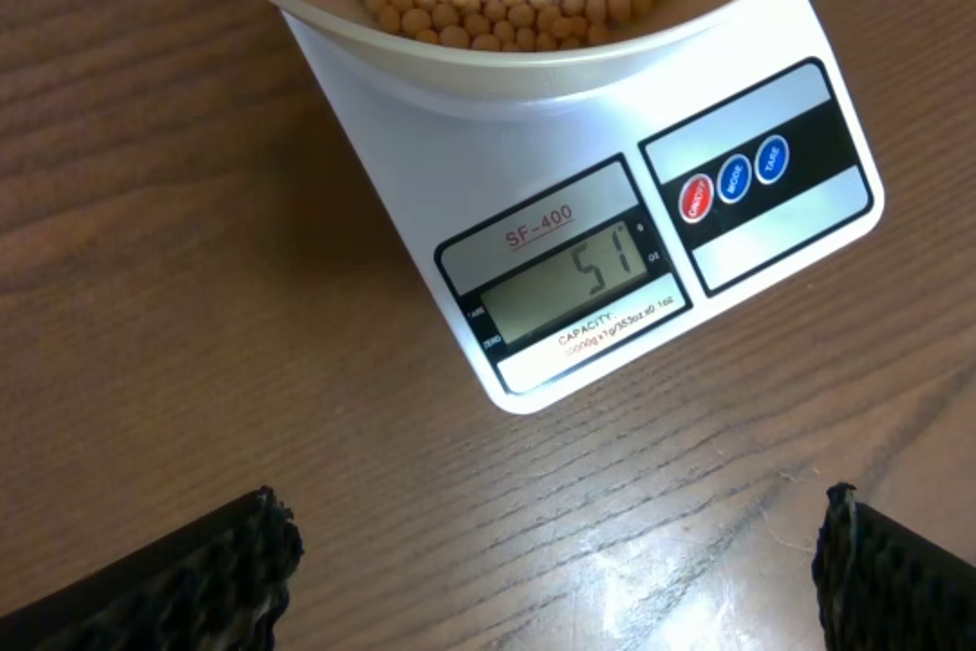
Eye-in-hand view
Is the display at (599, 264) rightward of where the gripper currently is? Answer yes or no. yes
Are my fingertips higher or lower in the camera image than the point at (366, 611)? In the camera image, the fingertips appear higher than the point at (366, 611).
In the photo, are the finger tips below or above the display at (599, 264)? In the photo, the finger tips are below the display at (599, 264).
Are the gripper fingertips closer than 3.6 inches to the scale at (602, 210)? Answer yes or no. no
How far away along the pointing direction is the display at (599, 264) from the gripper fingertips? About 4.2 inches, forward only.
